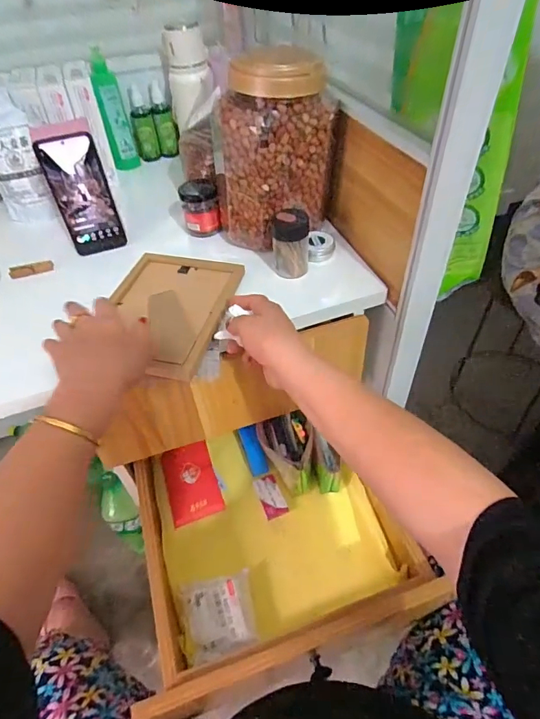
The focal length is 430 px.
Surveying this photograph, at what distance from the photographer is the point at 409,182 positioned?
46.4 cm

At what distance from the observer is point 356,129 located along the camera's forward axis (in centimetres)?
55.2

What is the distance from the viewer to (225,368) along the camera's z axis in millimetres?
557

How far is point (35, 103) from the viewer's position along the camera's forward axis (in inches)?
27.68

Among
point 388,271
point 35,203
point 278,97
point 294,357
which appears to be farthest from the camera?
point 35,203

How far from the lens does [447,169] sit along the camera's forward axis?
1.367 ft

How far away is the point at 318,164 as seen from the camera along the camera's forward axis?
57.0 centimetres

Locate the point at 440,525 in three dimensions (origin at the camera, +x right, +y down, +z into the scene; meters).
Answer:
(0.122, 0.119, 0.307)

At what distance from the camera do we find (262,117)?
50.7cm

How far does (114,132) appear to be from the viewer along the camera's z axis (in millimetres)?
823

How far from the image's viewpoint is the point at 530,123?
56.77 inches

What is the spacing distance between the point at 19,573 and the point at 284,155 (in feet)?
1.69

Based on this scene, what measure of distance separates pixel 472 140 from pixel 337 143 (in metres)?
0.25

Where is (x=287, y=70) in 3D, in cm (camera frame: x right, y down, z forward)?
(2.0, -33.8, 50.2)

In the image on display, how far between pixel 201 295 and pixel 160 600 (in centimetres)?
38.8

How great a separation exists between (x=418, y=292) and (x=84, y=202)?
490mm

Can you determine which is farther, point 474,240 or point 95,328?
point 474,240

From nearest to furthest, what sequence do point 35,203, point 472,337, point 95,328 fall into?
point 95,328 → point 35,203 → point 472,337

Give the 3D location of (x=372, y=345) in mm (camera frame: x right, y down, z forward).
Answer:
(161, -22, 671)

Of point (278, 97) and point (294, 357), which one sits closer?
point (294, 357)

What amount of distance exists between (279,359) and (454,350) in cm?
116.1

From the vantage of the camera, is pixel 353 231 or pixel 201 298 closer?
pixel 201 298

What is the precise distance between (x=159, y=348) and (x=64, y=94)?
503 mm
